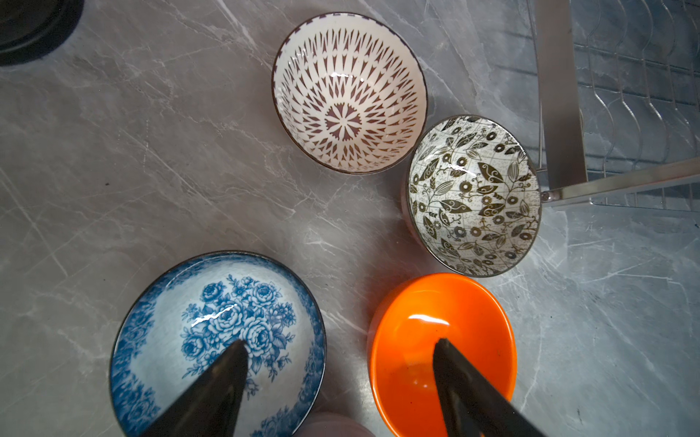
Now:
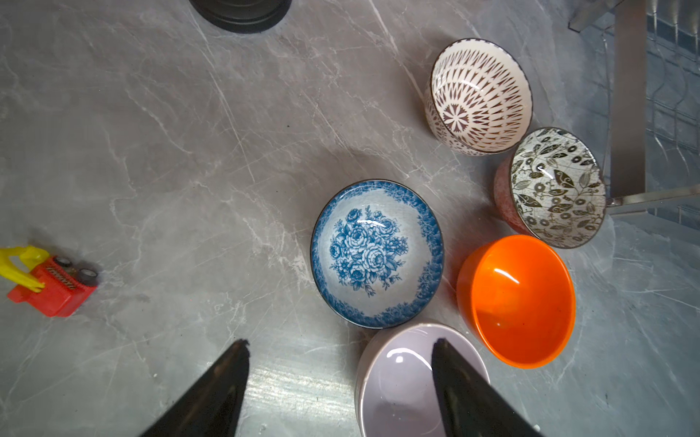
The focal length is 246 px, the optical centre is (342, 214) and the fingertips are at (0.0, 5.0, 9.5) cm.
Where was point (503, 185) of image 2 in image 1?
[405, 206]
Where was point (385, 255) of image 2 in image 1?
[271, 329]
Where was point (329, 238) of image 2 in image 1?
[177, 335]
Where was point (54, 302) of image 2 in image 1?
out of view
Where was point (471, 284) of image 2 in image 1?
[374, 347]
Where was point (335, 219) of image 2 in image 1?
[181, 308]
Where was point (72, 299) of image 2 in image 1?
out of view
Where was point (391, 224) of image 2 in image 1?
[269, 288]
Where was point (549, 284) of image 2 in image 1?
[482, 325]
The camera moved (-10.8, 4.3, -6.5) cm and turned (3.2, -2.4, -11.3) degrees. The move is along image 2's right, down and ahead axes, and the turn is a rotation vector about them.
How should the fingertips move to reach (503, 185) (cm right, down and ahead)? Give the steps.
Match in image 1: (405, 206)
Lens distortion: small
With the camera's turn undone = (405, 206) rotated by (-3.2, 2.4, 11.3) degrees = (415, 233)
Parallax in x = 415 - 503 = -88 px
Pixels from centre = 415 - 342 = 73 px
Depth = (focal length × move right - pixels from centre × move ahead) / parallax = (246 × (-10.8) - 73 × (-6.5)) / (-88) = (-2656.8 - (-474.5)) / (-88) = -2182.3 / (-88) = 24.8 cm
Right of the camera ≈ 16.3 cm
Down from the camera ≈ -2.8 cm
From the fingertips = (right, down, depth) - fingertips = (16.3, -2.8, 24.8) - (0.0, 5.0, 9.5) = (16.3, -7.8, 15.3) cm
Between the fingers? no
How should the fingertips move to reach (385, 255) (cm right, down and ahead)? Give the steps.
Match in image 1: (271, 329)
Lens distortion: small
With the camera's turn undone = (271, 329) rotated by (-3.2, 2.4, 11.3) degrees = (258, 329)
Parallax in x = 258 - 385 = -127 px
Pixels from centre = 258 - 342 = -84 px
Depth = (focal length × move right - pixels from centre × move ahead) / parallax = (246 × (-10.8) - (-84) × (-6.5)) / (-127) = (-2656.8 - 546) / (-127) = -3202.8 / (-127) = 25.2 cm
Right of the camera ≈ 4.4 cm
Down from the camera ≈ 3.9 cm
From the fingertips = (right, down, depth) - fingertips = (4.4, 3.9, 25.2) - (0.0, 5.0, 9.5) = (4.4, -1.1, 15.7) cm
Between the fingers? no
